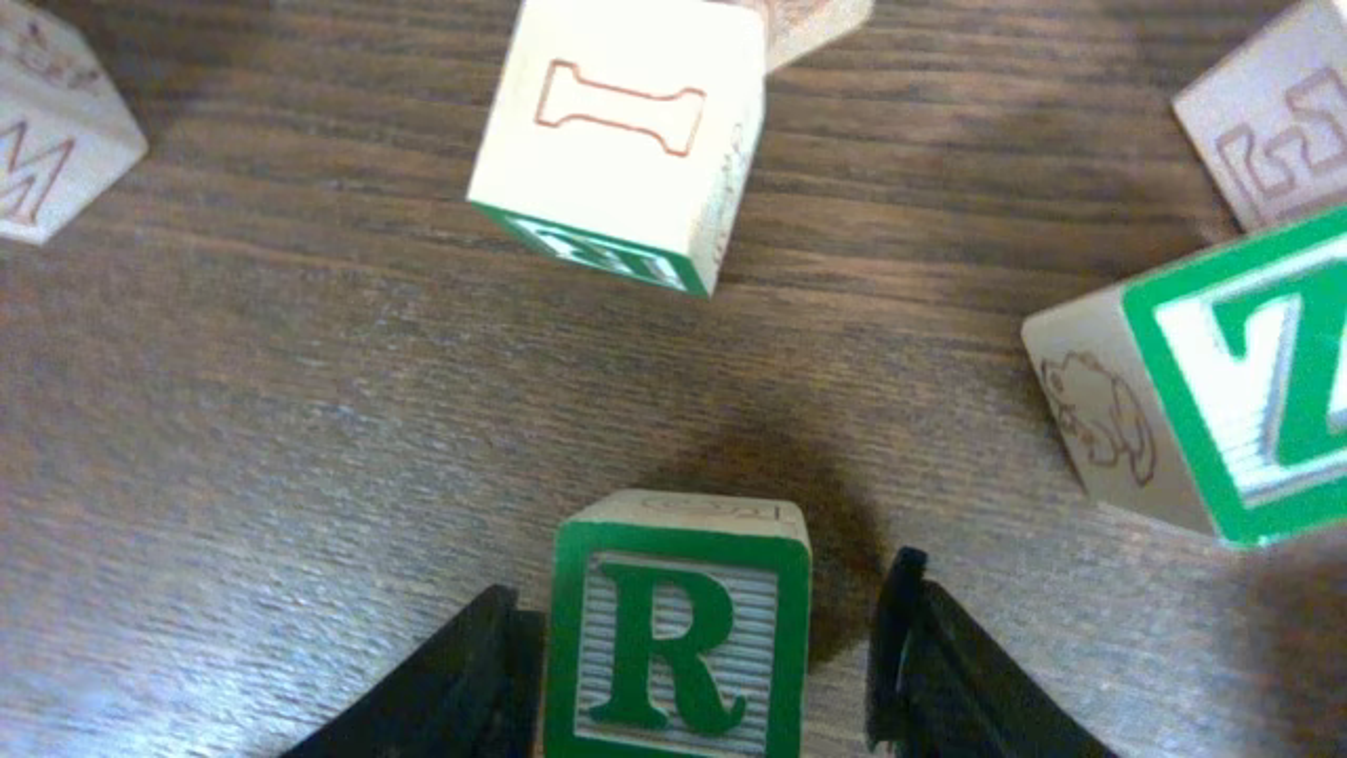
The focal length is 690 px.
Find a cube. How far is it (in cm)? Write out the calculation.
Pixel: (680, 586)
Endpoints: (552, 621), (806, 635)
Size in the image = sqrt((806 - 552)**2 + (635 - 621)**2) = 254 px
True size ~ 2.9 cm
Distance = focal length * true size / size in the image = 690 * 2.9 / 254 = 7.9 cm
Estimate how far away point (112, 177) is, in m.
0.13
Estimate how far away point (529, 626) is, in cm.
8.7
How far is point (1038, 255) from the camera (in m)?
0.10
